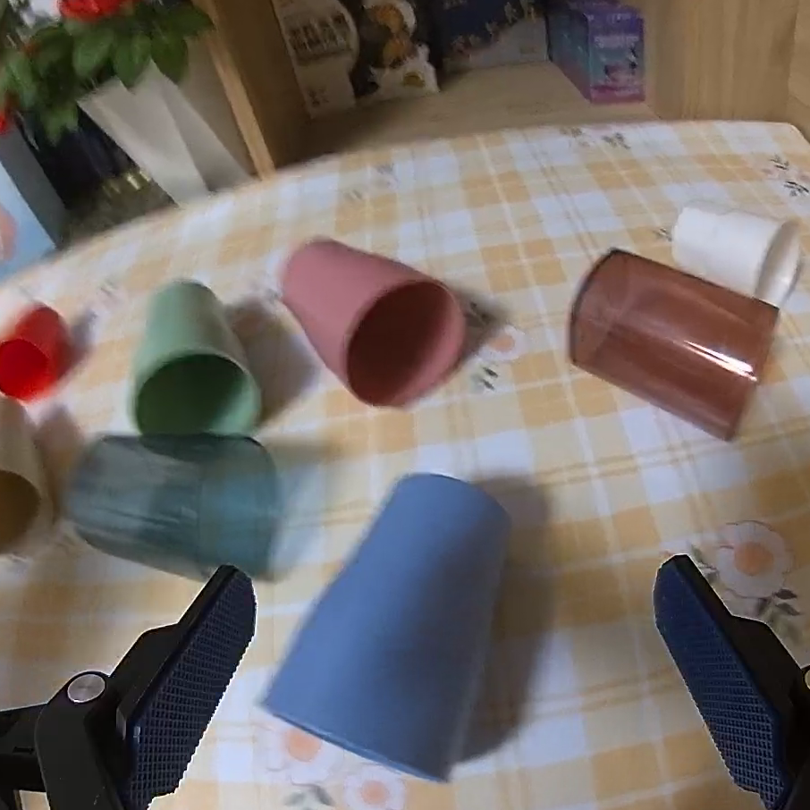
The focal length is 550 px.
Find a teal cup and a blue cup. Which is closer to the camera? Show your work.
Teal cup: pixel (192, 384), depth ≈ 31.1 cm
Blue cup: pixel (381, 675), depth ≈ 15.4 cm
Depths: 15.4 < 31.1
Answer: blue cup
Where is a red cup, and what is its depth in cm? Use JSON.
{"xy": [29, 360], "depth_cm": 36.1}
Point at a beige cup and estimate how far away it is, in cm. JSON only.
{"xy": [4, 513], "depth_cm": 27.8}
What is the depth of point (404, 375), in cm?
30.1
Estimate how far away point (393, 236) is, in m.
0.39
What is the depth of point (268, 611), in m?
0.24
